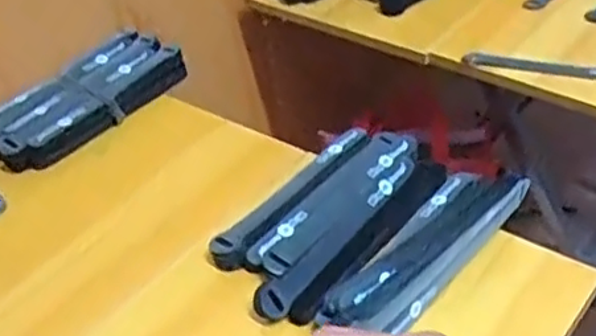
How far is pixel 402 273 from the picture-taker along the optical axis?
538 mm

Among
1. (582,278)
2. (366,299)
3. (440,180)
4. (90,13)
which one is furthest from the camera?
(90,13)

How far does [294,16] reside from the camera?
0.959m

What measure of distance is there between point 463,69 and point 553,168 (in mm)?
603

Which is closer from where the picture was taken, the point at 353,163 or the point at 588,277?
the point at 588,277

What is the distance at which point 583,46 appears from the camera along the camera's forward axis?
987 mm

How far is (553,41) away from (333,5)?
30.7 cm

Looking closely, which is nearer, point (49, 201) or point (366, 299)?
point (366, 299)

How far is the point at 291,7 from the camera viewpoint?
955 mm

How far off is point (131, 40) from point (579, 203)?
919mm

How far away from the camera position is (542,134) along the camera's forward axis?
4.256ft

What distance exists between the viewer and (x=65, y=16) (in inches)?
34.73

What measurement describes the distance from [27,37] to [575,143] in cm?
90.2

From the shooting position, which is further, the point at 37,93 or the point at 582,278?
the point at 37,93

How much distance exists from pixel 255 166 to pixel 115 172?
13.3cm

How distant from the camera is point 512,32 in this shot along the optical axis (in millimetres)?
989

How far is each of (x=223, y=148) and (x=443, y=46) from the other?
355 mm

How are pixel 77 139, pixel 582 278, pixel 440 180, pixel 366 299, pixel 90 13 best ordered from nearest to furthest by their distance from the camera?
pixel 366 299, pixel 582 278, pixel 440 180, pixel 77 139, pixel 90 13

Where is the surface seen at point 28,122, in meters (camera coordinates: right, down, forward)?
(-0.276, -0.047, 0.783)

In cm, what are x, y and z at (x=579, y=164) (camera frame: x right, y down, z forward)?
(50.7, -0.6, 132.8)

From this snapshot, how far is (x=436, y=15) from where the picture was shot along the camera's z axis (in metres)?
0.946

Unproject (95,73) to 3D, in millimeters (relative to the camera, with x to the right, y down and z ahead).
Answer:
(-222, -104, 836)

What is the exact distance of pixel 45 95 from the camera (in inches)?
32.03
